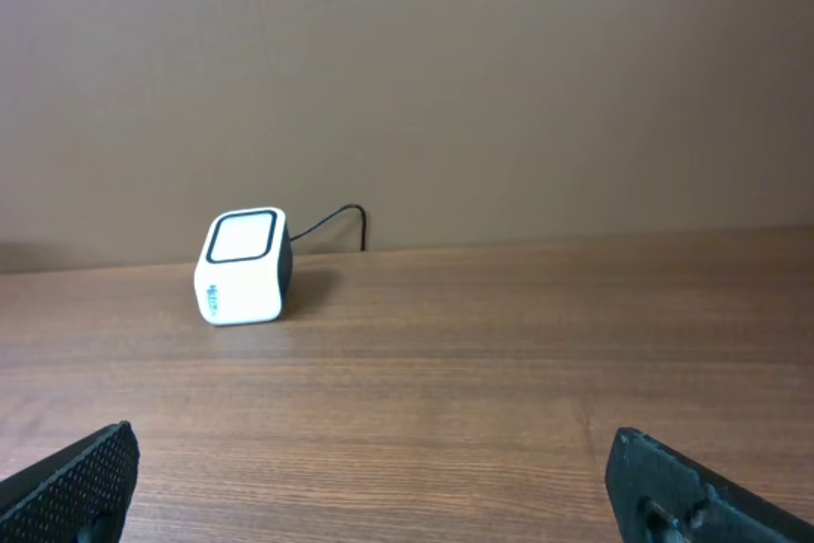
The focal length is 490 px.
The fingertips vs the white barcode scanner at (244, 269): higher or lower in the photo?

lower

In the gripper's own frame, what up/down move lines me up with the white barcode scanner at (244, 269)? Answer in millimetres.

down: 134 mm

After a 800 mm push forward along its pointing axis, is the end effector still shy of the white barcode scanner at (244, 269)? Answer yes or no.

no

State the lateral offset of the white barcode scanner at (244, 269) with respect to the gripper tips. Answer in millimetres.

left: 131 mm

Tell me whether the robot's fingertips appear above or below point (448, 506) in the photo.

above

